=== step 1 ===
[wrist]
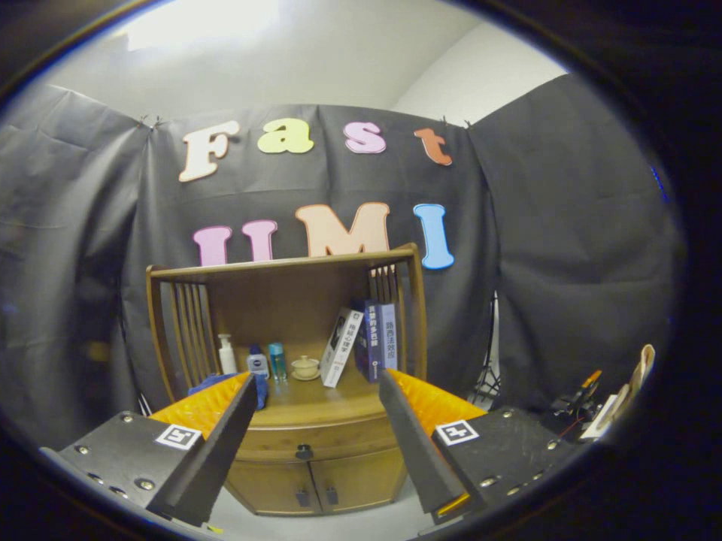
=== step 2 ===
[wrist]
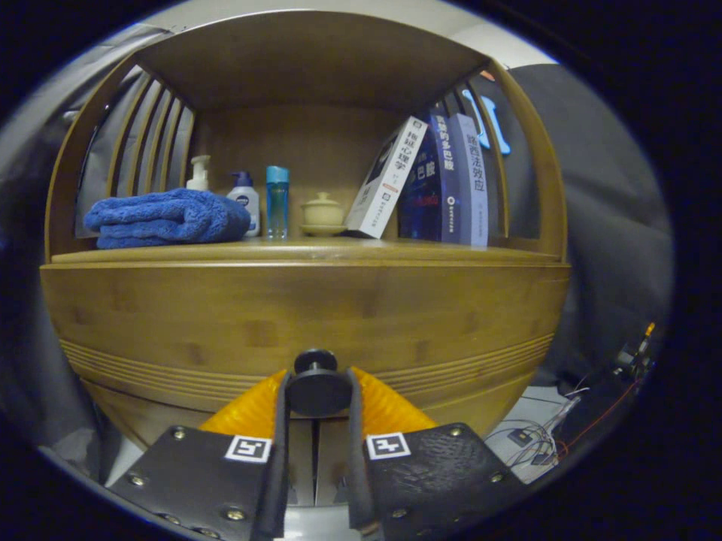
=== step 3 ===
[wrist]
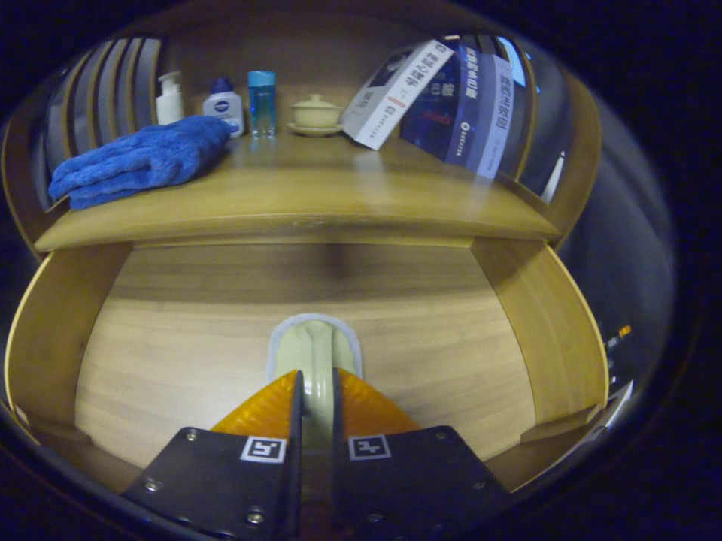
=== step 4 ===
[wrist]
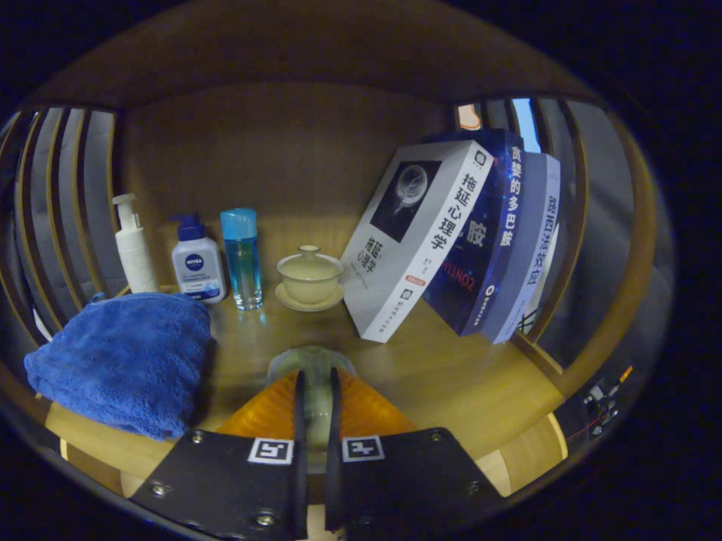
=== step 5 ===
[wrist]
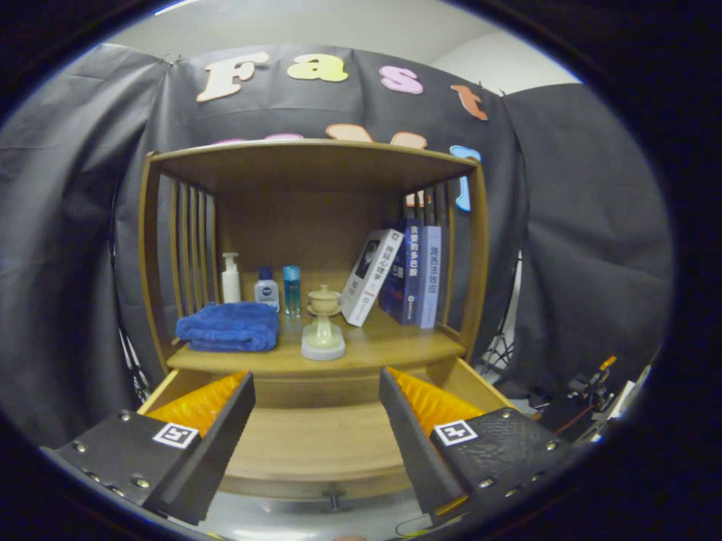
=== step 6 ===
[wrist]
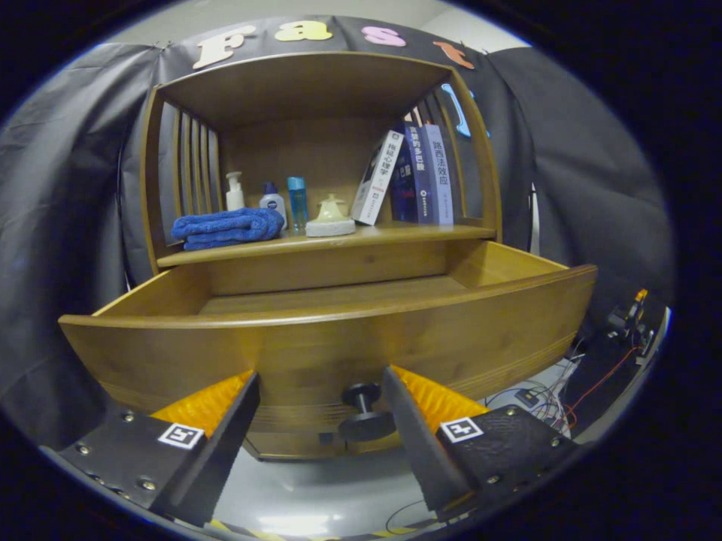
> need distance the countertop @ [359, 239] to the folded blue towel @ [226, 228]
about 202 millimetres
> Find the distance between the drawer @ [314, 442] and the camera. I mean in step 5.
about 288 millimetres
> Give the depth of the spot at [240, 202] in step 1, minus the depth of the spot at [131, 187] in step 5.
329 millimetres
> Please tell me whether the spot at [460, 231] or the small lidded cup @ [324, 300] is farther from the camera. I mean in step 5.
the spot at [460, 231]
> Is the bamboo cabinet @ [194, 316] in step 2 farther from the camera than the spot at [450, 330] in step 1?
no
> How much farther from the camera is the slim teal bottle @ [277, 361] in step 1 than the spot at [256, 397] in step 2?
537 millimetres
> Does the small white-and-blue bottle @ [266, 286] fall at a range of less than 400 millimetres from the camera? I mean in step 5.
no
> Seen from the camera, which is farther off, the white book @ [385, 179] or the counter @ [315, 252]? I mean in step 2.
the white book
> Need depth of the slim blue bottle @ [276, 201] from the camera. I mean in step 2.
about 383 millimetres
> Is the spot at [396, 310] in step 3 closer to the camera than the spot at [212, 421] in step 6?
no
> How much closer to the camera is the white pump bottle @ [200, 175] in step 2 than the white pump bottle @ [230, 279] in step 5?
193 millimetres
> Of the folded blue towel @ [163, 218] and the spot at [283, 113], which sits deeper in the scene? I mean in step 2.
the spot at [283, 113]
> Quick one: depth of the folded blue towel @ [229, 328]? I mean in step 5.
about 357 millimetres
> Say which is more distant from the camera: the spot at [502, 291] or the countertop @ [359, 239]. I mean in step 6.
the countertop @ [359, 239]
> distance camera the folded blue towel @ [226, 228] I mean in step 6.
about 330 millimetres
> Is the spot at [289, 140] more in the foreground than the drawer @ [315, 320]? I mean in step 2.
no
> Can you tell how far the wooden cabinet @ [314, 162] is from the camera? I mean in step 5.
about 386 millimetres
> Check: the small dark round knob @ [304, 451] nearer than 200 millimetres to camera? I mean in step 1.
no
